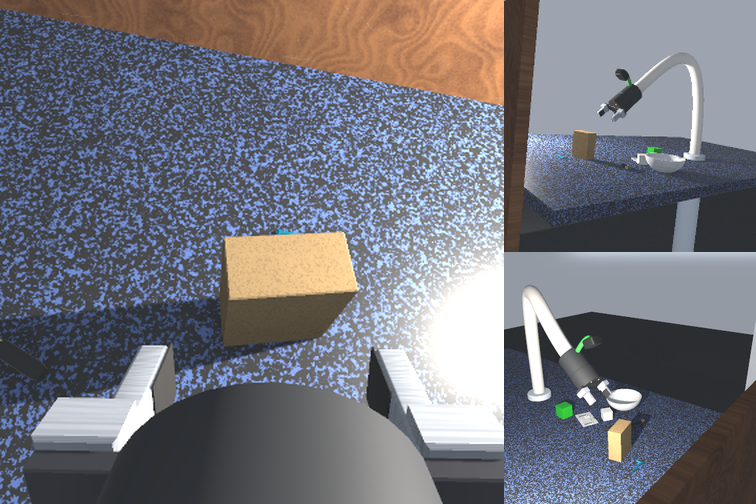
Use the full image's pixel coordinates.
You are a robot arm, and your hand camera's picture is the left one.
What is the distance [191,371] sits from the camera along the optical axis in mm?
278

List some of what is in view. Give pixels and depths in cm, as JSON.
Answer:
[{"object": "box", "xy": [283, 287], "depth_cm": 21.5}, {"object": "plug", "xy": [15, 356], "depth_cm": 26.2}]

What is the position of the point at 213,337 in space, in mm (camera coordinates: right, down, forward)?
(-27, 60, 290)

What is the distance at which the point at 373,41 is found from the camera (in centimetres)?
46.5

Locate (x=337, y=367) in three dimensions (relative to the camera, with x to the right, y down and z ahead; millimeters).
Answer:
(61, 82, 288)

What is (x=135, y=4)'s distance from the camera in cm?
47.1

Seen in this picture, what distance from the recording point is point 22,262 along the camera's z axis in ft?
0.997

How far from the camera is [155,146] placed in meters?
0.367

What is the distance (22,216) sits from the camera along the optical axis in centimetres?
32.2

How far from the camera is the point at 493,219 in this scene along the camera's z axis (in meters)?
0.364

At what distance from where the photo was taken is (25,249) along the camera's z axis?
0.309m
